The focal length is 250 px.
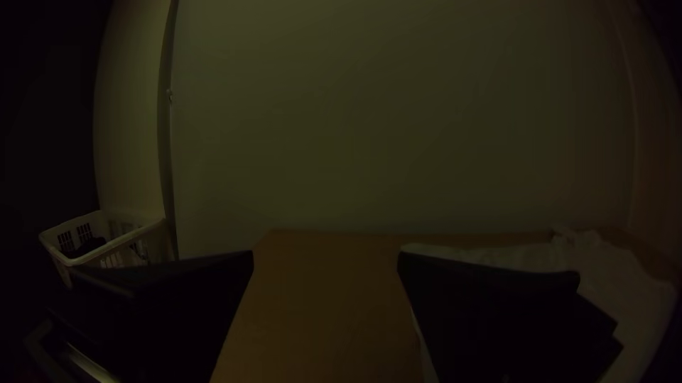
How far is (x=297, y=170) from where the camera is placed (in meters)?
0.602

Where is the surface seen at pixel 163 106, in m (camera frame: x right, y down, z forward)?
(-0.533, -0.292, 0.643)

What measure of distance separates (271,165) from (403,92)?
1.213 feet

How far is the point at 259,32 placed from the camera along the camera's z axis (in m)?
0.542

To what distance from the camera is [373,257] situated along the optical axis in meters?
0.435

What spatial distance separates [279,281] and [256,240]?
32.4 centimetres

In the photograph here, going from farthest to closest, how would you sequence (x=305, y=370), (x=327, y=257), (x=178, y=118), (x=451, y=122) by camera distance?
(x=178, y=118) > (x=451, y=122) > (x=327, y=257) > (x=305, y=370)

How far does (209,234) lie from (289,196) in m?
0.299

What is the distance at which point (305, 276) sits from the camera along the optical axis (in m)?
0.373

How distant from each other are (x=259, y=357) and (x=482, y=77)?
0.710 metres

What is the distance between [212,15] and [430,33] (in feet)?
2.071

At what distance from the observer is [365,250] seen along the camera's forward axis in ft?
1.536

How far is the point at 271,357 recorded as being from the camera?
8.07 inches

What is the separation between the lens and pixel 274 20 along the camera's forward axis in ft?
1.732

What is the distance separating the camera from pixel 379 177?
57.3cm

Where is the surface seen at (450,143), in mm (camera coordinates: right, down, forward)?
(300, -122, 527)

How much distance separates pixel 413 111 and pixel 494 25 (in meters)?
0.386

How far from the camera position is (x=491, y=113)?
491 mm

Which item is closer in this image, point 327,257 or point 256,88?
point 327,257

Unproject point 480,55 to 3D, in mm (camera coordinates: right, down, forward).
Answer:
(399, -359, 462)

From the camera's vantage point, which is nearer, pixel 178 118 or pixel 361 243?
pixel 361 243

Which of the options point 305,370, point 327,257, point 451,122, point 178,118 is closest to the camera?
point 305,370
